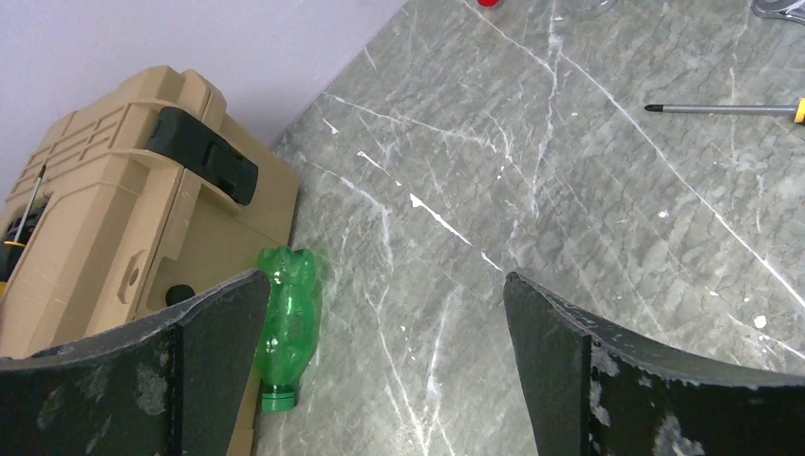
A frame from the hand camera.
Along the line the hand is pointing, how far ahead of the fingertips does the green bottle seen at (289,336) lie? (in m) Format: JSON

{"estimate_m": 0.089}

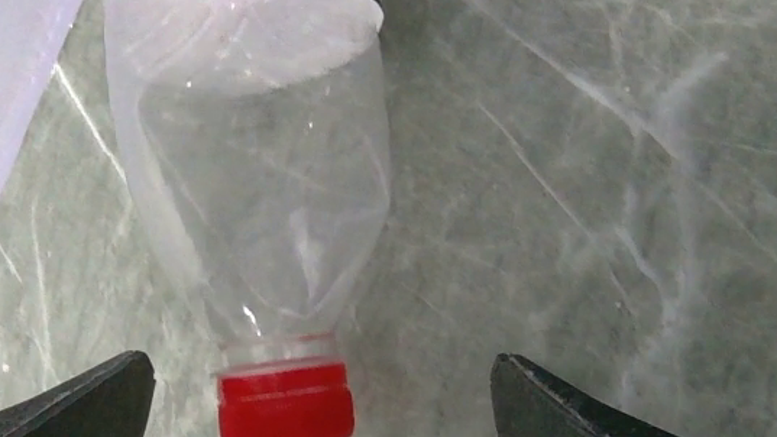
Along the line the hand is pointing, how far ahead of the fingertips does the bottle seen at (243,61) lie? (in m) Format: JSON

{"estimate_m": 0.050}

